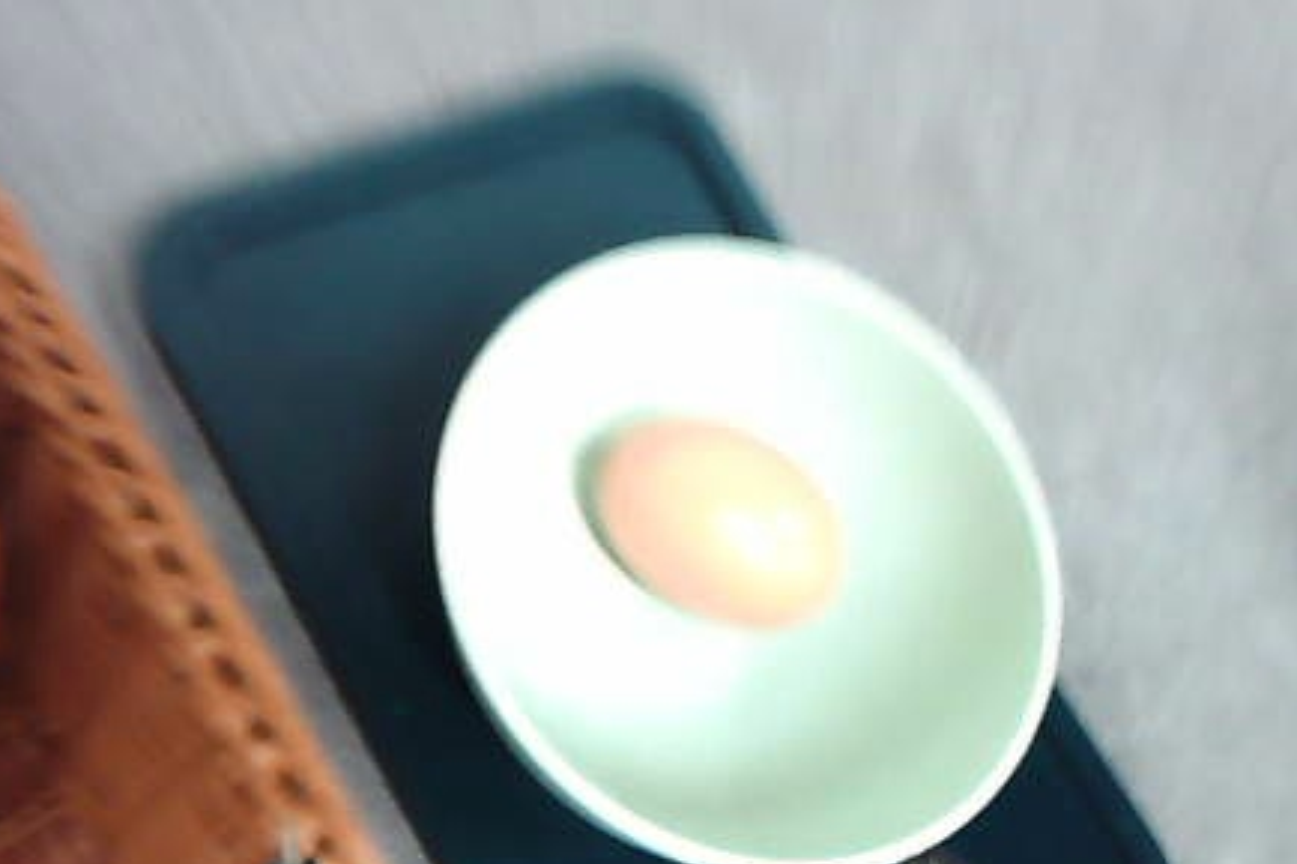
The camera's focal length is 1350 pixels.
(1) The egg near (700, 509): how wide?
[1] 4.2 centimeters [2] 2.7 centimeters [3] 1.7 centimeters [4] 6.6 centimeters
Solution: 1
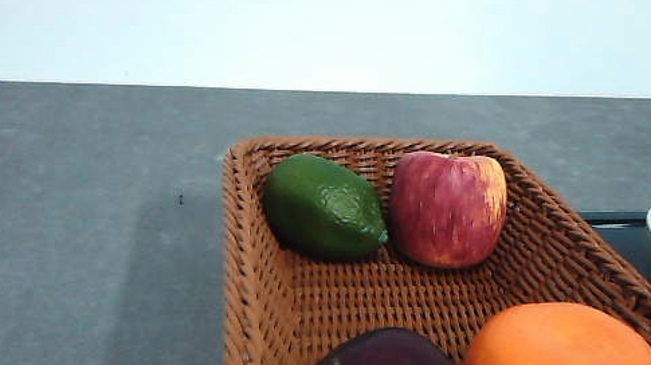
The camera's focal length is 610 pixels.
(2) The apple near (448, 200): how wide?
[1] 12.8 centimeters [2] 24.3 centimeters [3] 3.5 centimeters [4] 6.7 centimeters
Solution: 4
